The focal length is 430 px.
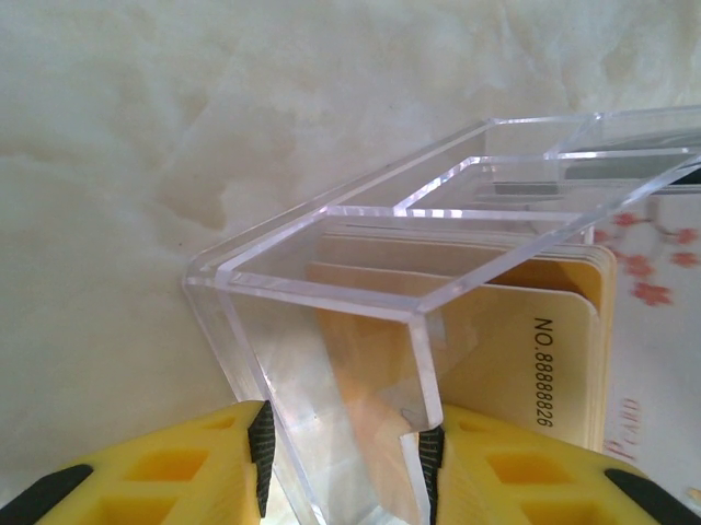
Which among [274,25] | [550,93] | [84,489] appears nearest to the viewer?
[84,489]

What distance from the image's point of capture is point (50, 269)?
71 mm

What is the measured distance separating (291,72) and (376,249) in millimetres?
40

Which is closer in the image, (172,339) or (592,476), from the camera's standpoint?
(592,476)

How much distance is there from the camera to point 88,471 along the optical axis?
2.43 inches

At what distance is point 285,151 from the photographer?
9.0cm

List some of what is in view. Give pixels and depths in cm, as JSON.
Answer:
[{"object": "credit cards", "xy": [515, 350], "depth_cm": 7.4}]

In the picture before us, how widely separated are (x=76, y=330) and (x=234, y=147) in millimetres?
44

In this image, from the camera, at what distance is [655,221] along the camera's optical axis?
79 mm

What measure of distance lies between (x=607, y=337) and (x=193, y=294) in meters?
0.075

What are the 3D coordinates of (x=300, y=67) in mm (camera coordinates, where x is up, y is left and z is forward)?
(40, 9, 87)

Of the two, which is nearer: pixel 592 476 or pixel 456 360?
pixel 592 476

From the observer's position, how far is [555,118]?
145 millimetres

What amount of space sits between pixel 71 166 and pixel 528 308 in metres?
0.077

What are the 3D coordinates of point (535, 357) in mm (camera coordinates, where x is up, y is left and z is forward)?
(-15, -32, 72)

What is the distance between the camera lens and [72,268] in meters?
0.073

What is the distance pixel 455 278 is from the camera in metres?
0.071

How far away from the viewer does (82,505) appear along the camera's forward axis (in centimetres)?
5.4
